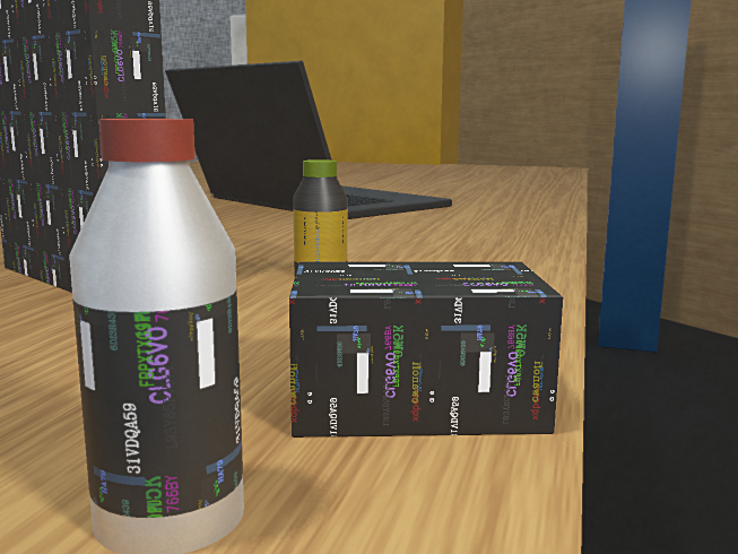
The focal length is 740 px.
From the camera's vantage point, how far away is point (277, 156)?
3.490ft

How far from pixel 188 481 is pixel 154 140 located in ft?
0.371

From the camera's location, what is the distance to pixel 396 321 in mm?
333

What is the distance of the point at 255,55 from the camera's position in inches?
84.76

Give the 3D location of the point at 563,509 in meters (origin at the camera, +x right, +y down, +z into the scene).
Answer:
(0.075, 0.089, 0.283)

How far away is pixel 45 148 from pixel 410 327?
40.7cm

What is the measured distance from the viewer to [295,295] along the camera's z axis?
33.0 cm

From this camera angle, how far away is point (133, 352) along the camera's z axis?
0.774 ft

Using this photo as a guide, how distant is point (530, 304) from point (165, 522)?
17.9 cm

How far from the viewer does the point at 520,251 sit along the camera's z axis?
80.3 cm

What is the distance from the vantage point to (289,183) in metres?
1.076

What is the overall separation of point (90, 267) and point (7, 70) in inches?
19.01

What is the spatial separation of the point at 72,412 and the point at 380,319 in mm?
166

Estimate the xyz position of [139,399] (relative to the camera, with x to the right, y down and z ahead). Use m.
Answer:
(-0.074, 0.040, 0.239)

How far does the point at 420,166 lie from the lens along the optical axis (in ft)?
6.559

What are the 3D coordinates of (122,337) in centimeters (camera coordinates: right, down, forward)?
(-7.8, 1.9, 23.5)

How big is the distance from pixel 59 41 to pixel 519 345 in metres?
0.426

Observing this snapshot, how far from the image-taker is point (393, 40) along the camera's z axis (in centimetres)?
203.2
